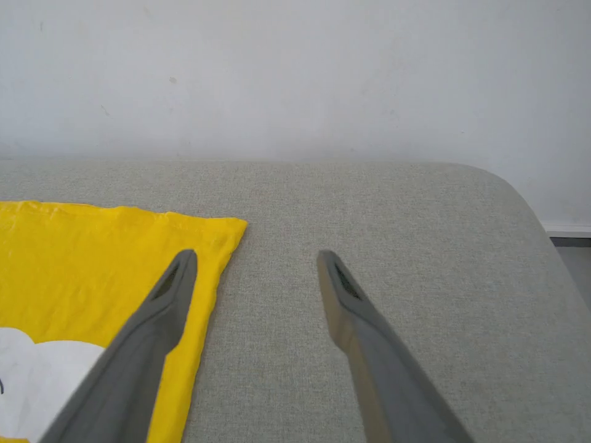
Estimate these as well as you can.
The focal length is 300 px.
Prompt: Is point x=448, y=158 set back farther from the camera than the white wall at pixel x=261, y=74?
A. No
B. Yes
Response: B

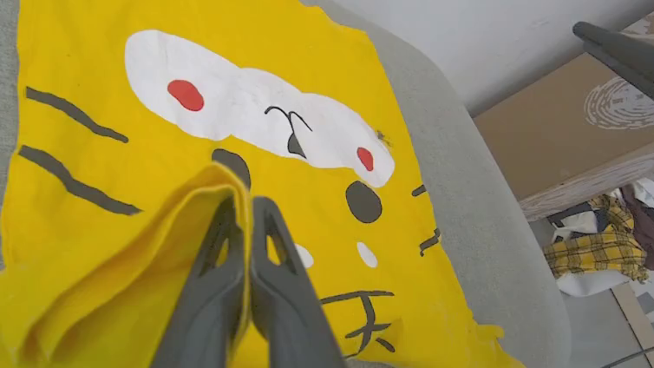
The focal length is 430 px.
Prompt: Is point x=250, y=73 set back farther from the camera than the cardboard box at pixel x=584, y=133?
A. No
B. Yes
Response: A

